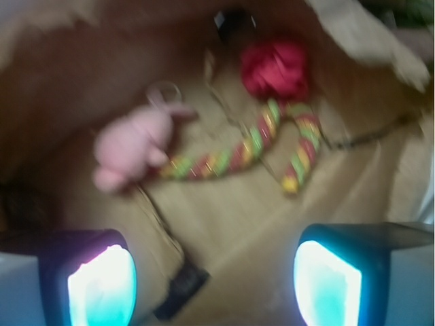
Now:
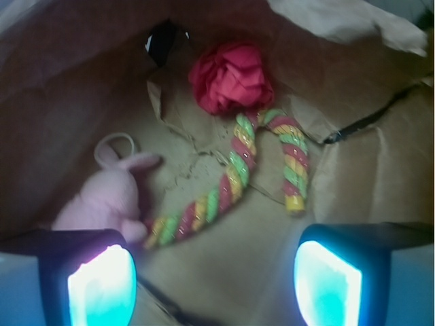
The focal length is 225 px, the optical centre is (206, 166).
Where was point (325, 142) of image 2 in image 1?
[336, 146]
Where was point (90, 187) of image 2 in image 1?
[139, 114]
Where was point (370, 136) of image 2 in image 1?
[370, 149]
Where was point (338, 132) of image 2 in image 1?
[350, 141]
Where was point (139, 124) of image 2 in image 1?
[189, 82]
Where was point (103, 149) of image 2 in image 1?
[154, 90]
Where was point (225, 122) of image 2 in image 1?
[258, 102]
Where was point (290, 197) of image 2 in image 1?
[288, 179]
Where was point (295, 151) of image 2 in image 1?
[308, 145]
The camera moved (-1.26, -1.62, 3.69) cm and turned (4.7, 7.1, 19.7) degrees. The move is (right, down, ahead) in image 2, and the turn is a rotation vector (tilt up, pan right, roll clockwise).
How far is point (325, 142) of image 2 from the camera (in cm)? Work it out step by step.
Match in image 1: (336, 146)
Lens distortion: small
Without the rotation = (336, 146) rotated by (-4.7, -7.1, -19.7) degrees = (290, 130)
Parallax in x = 290 − 325 = -35 px
Pixels from centre = 290 − 206 = 84 px
Depth = (focal length × move right − pixels from centre × move ahead) ÷ parallax = (225 × (-1.26) − 84 × 3.69) ÷ (-35) = (-283.5 − 309.96) ÷ (-35) = -593.46 ÷ (-35) = 17.0 cm
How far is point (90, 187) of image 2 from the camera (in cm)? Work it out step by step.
Match in image 1: (139, 114)
Lens distortion: small
Without the rotation = (139, 114) rotated by (-4.7, -7.1, -19.7) degrees = (98, 162)
Parallax in y = 162 − 187 = -25 px
Pixels from centre = 162 − 166 = -4 px
Depth = (focal length × move down − pixels from centre × move ahead) ÷ parallax = (225 × (-1.62) − (-4) × 3.69) ÷ (-25) = (-364.5 − (-14.76)) ÷ (-25) = -349.74 ÷ (-25) = 14.0 cm
